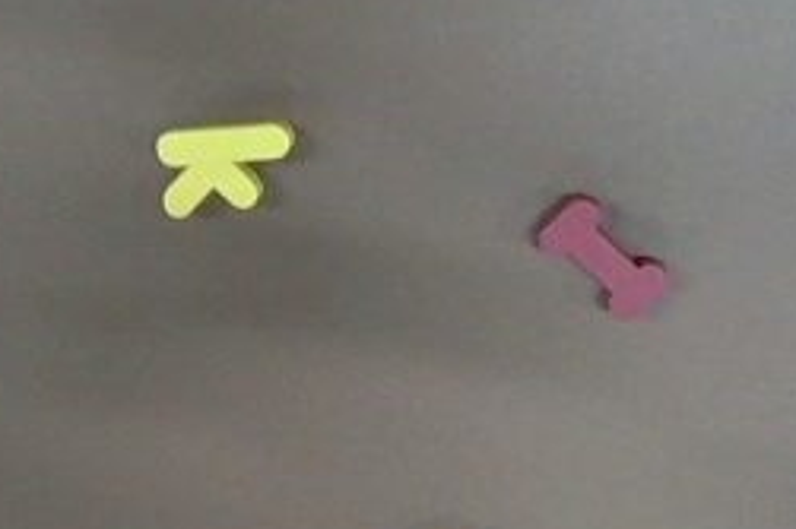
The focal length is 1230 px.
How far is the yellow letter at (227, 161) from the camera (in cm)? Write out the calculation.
Real span ≈ 2.1 cm
Edge pixels: (223, 125), (233, 207)
Apparent span = √((233 - 223)² + (207 - 125)²) = 83 px
Distance from the camera = focal length × real span / apparent span = 1230 × 2.1 / 83 = 31.1 cm
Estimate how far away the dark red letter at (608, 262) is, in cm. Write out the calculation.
Real span ≈ 3.4 cm
Edge pixels: (552, 209), (653, 305)
Apparent span = √((653 - 552)² + (305 - 209)²) = 139 px
Distance from the camera = focal length × real span / apparent span = 1230 × 3.4 / 139 = 30.1 cm
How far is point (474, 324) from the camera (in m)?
0.312
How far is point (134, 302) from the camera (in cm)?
32.1
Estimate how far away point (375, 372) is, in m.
0.318
